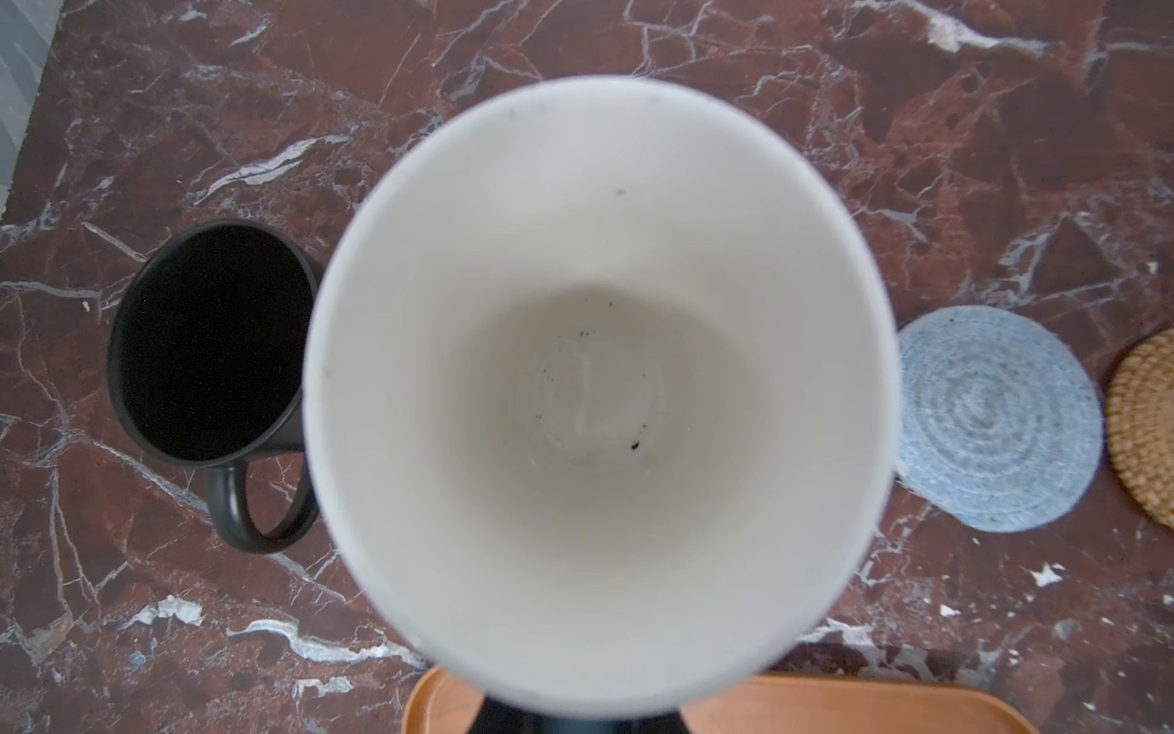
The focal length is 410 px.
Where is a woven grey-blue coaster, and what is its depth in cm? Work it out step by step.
Pixel: (1000, 406)
Edges: (998, 531), (1002, 310)
Apparent size = √((1002 − 998)² + (531 − 310)²) = 221 px
True size ≈ 10.7 cm
Distance = focal length × true size ÷ apparent size = 410 × 10.7 ÷ 221 = 19.9 cm
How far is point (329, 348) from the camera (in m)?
0.060
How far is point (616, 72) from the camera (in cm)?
27.6
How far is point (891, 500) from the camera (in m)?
0.219
